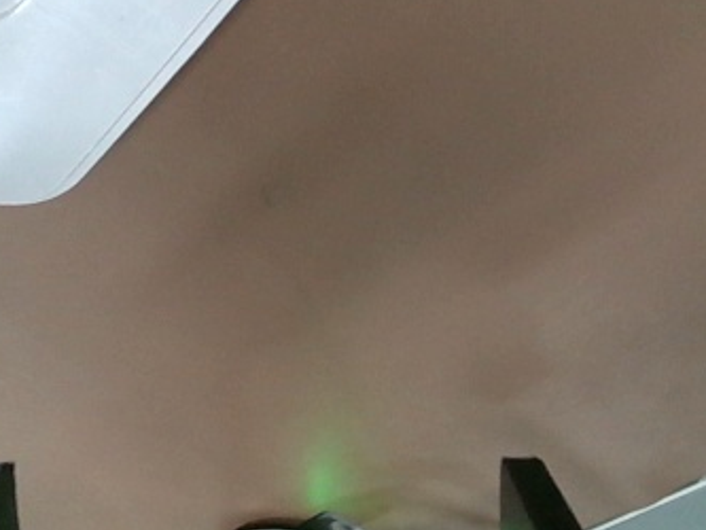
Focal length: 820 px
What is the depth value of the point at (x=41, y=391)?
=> 794 millimeters.
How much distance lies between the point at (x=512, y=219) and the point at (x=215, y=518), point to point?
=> 511 millimeters.
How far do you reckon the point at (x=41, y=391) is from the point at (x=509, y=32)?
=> 556 millimeters.
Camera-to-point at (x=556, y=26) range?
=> 518 millimeters.
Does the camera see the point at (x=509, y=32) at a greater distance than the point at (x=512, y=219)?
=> No.
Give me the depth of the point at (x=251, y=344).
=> 731 millimeters.
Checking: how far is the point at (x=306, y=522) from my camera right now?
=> 916 millimeters.
